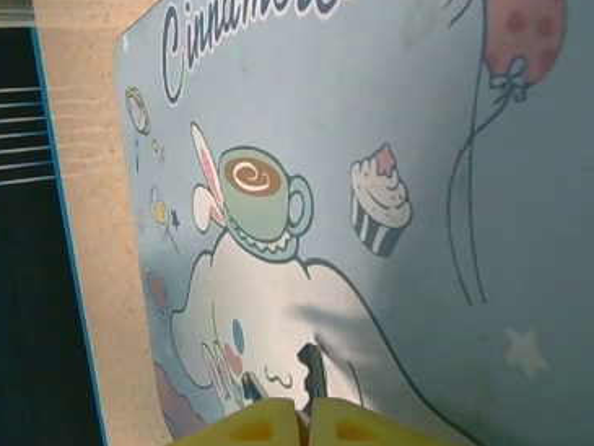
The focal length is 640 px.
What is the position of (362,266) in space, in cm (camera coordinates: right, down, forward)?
(1.1, 0.7, 10.7)

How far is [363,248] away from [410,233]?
0.012m

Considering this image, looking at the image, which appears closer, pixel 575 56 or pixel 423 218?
pixel 575 56

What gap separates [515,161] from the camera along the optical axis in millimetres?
79

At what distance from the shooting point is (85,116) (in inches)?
21.97

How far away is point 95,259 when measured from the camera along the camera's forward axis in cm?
60.6

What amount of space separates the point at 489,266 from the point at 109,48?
1.419ft

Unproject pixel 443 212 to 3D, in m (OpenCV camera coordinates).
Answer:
(0.021, -0.002, 0.091)

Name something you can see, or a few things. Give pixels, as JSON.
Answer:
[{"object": "key", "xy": [314, 367]}]

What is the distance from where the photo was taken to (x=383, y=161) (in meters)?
0.100

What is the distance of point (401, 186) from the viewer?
0.318ft

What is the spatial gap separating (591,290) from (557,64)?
0.086 ft

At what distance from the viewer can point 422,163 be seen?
9.3 cm

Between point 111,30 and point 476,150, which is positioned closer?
point 476,150

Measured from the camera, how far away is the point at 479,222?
0.280ft

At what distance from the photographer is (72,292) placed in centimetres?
75.7

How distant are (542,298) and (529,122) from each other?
0.022 m
